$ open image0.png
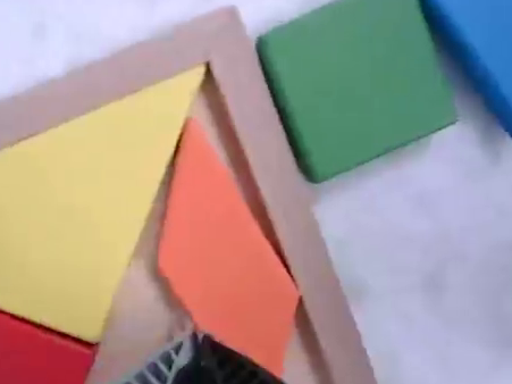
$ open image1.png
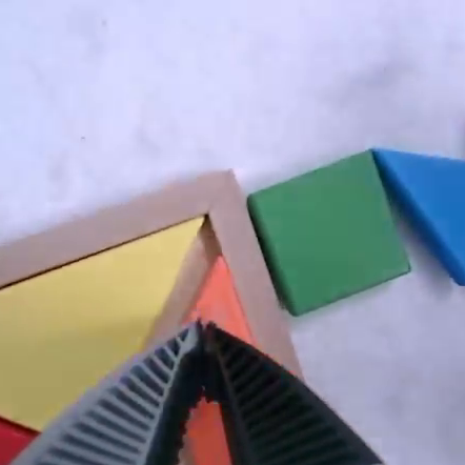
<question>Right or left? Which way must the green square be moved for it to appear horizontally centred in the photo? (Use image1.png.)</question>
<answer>Left</answer>
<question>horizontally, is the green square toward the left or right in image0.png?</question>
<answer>Right</answer>
